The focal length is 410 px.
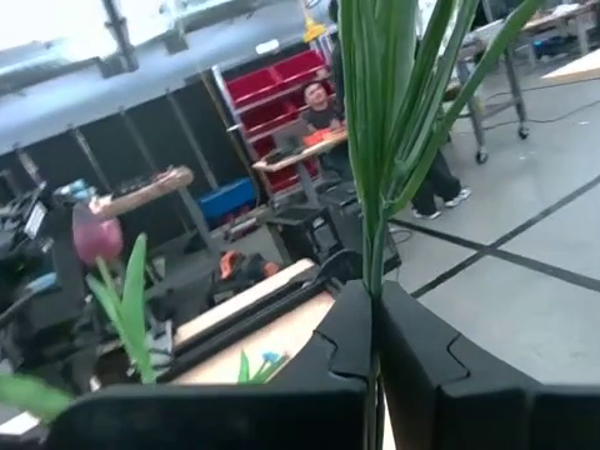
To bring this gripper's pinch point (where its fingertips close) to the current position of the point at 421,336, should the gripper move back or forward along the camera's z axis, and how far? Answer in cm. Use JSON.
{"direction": "back", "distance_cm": 3.6}

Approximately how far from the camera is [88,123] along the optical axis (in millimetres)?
4099

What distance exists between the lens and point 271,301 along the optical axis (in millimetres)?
761

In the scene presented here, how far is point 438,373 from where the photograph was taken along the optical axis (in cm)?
5.9

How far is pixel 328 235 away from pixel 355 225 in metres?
0.21

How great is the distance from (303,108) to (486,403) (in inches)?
159.83

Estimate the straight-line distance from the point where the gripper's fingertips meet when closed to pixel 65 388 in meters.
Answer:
0.47

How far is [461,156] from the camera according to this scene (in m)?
3.85

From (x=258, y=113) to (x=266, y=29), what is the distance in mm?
930

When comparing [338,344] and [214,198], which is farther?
[214,198]

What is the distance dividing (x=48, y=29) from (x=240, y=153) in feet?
6.72

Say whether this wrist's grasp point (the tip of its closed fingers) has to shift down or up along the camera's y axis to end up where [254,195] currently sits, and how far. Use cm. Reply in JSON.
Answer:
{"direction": "up", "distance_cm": 32.1}

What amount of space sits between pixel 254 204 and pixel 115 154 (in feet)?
4.60

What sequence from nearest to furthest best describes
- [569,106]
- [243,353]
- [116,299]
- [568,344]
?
1. [116,299]
2. [243,353]
3. [568,344]
4. [569,106]

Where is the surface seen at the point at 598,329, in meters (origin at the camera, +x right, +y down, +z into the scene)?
(1.112, 0.390, 1.395)

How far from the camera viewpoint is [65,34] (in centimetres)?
398.7

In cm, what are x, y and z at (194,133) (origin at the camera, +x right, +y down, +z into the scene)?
(-104.3, -91.9, 415.7)

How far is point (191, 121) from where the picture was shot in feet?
13.57

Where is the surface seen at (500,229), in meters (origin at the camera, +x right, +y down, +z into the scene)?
(1.211, 0.026, 2.328)

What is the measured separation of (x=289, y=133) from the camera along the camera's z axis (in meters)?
3.36

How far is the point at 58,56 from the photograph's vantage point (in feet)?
13.27

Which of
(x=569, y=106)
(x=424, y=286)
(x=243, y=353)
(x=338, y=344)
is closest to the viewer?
(x=338, y=344)

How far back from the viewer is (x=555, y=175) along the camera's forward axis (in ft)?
8.66

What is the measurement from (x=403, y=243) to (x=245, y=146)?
2.04 m

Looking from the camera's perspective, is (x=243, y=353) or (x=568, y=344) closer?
(x=243, y=353)

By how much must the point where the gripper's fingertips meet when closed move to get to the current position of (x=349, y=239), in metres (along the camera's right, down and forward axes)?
(0.283, 0.068, 2.329)
